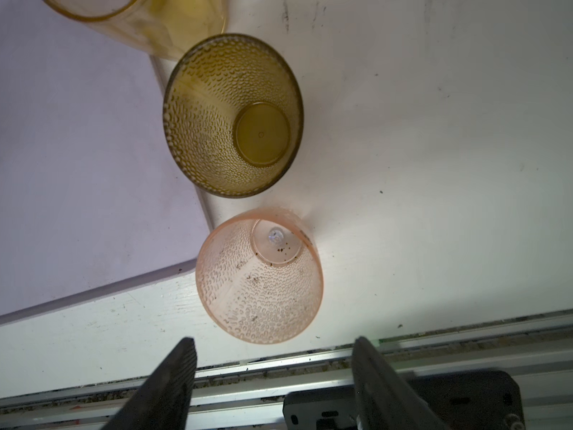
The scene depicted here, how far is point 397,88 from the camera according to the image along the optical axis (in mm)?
173

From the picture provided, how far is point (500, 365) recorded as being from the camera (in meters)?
0.21

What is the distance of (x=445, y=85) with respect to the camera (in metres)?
0.17

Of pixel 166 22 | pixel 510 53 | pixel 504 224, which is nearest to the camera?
pixel 166 22

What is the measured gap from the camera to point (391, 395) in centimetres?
6.9

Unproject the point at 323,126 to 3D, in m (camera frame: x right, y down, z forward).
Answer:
(0.027, -0.062, 0.183)

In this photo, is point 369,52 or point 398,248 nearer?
point 369,52

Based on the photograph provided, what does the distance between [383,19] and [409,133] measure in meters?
0.07

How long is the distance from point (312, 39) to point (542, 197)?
0.20 meters

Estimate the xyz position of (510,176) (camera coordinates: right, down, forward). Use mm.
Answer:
(159, -26, 180)

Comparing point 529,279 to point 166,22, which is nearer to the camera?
point 166,22

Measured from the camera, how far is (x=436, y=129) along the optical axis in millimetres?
177

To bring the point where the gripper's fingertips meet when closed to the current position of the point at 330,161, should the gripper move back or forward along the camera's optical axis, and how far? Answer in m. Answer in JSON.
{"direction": "forward", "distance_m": 0.093}

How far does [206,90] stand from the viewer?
14.1cm

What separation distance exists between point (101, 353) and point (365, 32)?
0.38m

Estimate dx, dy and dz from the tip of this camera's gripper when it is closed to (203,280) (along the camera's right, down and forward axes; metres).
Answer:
(-0.044, -0.012, 0.049)

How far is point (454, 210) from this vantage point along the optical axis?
0.19 metres

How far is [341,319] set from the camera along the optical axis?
0.22 m

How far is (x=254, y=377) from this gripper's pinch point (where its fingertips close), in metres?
0.20

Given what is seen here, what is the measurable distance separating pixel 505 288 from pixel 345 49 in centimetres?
21.0

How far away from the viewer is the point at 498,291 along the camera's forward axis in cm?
19.9

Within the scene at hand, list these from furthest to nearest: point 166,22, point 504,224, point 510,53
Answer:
point 504,224 → point 510,53 → point 166,22

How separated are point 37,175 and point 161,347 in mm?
199

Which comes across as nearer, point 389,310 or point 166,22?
point 166,22

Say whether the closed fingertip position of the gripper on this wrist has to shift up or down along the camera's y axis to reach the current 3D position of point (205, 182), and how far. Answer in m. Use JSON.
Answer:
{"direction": "up", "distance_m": 0.066}

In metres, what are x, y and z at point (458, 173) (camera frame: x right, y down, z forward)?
(0.125, -0.028, 0.183)

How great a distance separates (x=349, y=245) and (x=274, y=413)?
0.605 feet
